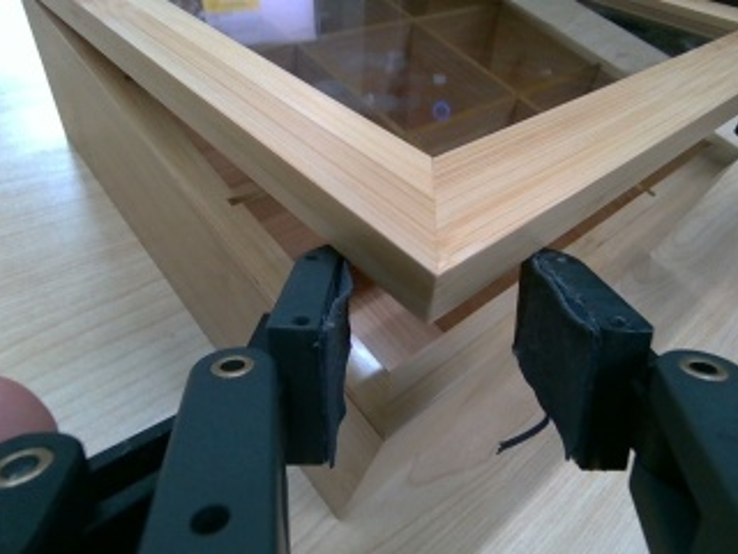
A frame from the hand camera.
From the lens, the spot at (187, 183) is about 0.14 meters away.
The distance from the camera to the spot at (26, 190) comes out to 0.23 meters.
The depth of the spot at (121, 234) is 0.23 meters.
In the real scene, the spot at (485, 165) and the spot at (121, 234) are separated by 0.18 meters, point to point.
